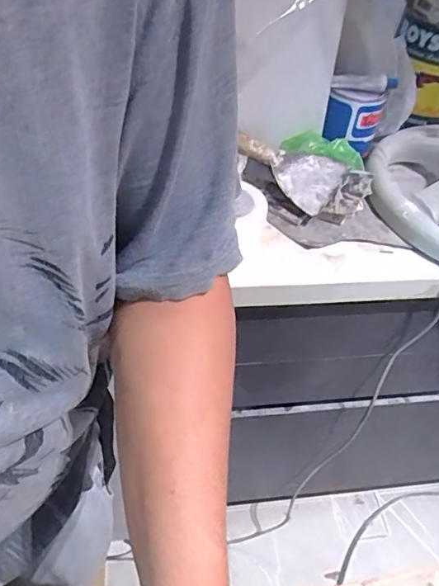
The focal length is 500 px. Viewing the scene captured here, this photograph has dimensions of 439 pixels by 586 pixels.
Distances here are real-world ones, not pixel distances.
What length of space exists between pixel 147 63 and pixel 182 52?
0.066 ft

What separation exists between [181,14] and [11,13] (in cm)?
8.2

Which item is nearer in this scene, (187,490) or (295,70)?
(187,490)

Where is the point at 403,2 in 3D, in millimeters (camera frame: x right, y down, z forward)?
(324, -514, 866)

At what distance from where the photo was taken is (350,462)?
44.16 inches

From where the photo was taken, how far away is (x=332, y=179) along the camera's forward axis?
771 mm

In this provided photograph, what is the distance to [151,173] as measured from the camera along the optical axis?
0.911 feet

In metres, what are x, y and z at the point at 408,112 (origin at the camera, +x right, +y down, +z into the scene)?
(0.338, -0.323, 0.881)

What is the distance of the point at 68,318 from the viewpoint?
27.7 centimetres

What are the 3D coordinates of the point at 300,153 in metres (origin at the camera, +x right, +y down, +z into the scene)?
(0.132, -0.227, 0.800)

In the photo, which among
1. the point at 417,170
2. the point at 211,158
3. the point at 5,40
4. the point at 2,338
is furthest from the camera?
the point at 417,170

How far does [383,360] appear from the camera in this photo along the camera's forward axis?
84.5 cm

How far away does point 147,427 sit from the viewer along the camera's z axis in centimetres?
29.7

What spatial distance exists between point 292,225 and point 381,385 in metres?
0.365

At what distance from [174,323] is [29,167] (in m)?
0.139

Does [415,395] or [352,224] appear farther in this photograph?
[415,395]

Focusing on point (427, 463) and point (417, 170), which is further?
point (427, 463)

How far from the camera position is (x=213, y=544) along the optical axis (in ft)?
0.865

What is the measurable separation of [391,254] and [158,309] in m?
0.488

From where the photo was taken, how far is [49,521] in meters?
0.428

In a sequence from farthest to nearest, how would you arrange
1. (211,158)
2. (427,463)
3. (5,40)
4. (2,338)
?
(427,463) > (211,158) > (2,338) > (5,40)

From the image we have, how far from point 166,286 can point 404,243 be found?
514 millimetres

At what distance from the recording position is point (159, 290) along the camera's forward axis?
1.037ft
